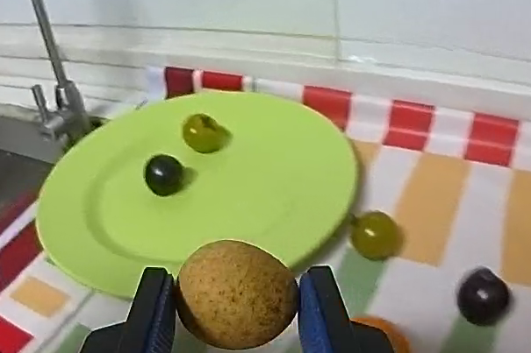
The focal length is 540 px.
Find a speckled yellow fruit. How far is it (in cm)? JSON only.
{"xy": [238, 293], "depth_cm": 11.3}
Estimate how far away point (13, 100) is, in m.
0.572
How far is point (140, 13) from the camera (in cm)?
50.3
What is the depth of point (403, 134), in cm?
40.1
